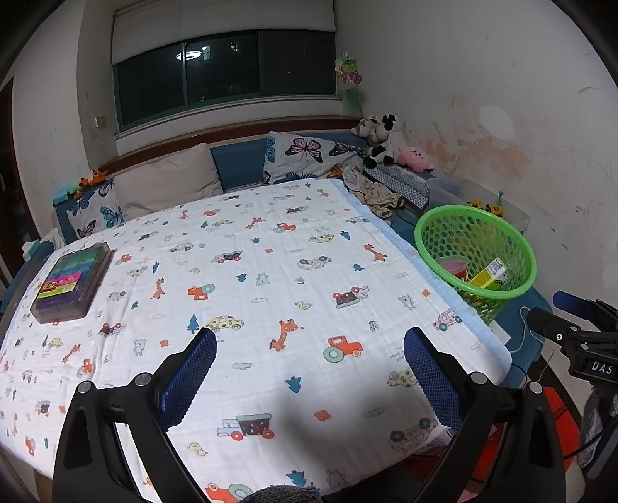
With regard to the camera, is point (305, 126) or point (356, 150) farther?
point (305, 126)

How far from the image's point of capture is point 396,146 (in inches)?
47.96

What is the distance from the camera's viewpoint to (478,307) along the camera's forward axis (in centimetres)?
31.9

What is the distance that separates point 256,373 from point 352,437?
12.1 centimetres

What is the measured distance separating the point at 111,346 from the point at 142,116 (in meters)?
2.178

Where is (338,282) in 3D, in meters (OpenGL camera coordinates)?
(0.044, -0.028, -0.346)

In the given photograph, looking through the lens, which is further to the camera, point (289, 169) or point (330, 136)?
point (330, 136)

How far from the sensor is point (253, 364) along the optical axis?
0.797ft

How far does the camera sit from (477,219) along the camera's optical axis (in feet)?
1.462

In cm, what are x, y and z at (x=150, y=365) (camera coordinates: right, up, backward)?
(-19.7, -12.8, -22.9)

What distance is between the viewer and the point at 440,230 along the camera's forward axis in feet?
1.586

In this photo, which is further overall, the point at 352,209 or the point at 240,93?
the point at 240,93

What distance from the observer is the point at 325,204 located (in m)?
0.560

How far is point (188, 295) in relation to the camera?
12.90 inches

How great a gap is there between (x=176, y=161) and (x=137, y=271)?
0.930 metres

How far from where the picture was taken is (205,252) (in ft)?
1.366

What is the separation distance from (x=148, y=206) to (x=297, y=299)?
112.0cm

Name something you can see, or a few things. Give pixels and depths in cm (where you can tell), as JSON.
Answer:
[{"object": "yellow-green carton", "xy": [489, 274], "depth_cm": 37.7}, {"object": "green mesh basket", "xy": [475, 251]}, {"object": "bed", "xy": [270, 271], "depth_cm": 36.9}, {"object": "dark window", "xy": [228, 73]}, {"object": "red cup", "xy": [454, 267], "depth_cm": 37.8}]
